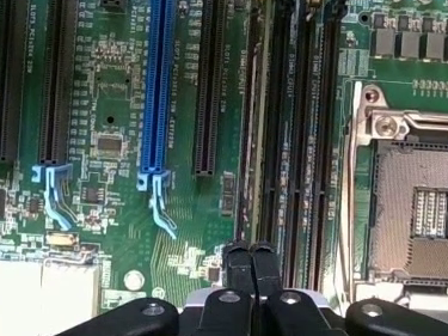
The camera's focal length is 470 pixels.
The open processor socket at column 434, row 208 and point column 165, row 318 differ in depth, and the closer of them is point column 165, row 318.
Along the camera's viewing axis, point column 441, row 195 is 0.20 meters out.
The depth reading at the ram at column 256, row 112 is 0.19 meters.
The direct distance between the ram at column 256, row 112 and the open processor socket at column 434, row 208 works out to 0.08 meters.
